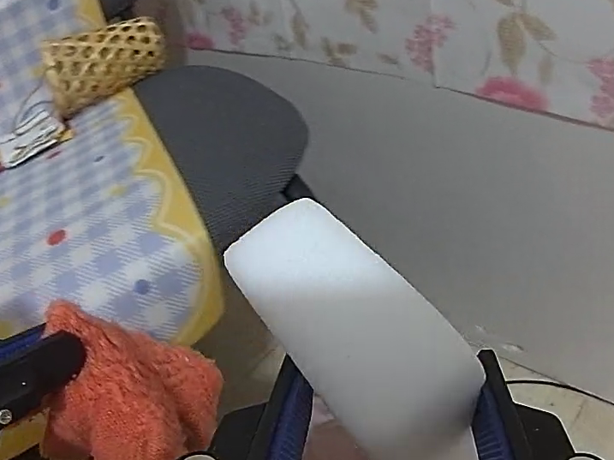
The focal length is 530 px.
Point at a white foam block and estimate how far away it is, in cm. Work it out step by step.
Location: (370, 343)
Edge pixels: (323, 399), (435, 309)
Span in the image = sqrt((435 - 323)^2 + (399 - 309)^2) = 144 px
Real span ≈ 3.0 cm
Distance from the camera = focal length * real span / span in the image = 530 * 3.0 / 144 = 11.0 cm
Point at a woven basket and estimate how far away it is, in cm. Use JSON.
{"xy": [89, 68], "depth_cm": 47.4}
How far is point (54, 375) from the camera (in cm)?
14.5
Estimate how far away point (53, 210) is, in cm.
33.8
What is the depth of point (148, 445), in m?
0.151
